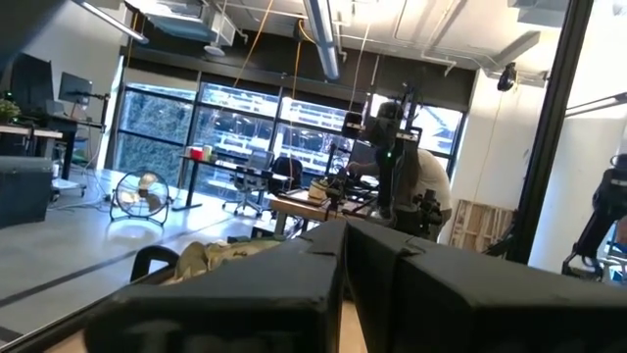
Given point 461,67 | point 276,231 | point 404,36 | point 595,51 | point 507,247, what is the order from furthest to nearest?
point 461,67 > point 404,36 > point 595,51 > point 276,231 > point 507,247

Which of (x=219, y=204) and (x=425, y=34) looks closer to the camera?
(x=425, y=34)

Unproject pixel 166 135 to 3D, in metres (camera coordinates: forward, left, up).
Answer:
(5.109, 2.415, 0.709)

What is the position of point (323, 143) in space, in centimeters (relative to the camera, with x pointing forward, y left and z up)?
(497.2, -13.0, 56.2)

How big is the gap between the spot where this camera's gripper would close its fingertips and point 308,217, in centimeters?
193.2

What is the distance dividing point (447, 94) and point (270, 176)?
118.74 inches

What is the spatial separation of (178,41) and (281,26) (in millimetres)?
1748

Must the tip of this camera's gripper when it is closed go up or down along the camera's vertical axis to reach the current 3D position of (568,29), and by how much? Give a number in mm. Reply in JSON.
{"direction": "up", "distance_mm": 348}

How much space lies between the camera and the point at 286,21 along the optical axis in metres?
4.729

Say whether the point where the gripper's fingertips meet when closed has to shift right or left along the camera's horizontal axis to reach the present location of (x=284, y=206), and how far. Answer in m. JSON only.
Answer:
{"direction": "left", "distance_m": 0.210}

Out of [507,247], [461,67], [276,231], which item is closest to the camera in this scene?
[507,247]

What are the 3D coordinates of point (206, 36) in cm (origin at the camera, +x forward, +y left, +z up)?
(476.2, 164.9, 215.6)

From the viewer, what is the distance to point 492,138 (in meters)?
4.760

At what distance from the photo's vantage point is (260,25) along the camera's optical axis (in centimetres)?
489.4

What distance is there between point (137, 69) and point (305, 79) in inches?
109.98

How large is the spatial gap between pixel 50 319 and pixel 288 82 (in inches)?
164.78

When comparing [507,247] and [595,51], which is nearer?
[507,247]

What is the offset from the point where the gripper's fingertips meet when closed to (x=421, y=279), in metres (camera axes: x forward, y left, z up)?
(-0.054, -0.009, 0.001)

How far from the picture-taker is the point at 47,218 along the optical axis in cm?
303.9

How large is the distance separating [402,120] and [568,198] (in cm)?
406.4

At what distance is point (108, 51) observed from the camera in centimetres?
481.8

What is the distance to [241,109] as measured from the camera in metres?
5.079

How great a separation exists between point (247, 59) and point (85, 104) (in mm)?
2369

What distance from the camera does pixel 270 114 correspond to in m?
5.052

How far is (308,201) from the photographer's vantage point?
2.204 m

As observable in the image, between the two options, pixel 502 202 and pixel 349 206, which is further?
pixel 502 202

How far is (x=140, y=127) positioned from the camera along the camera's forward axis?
5.135m
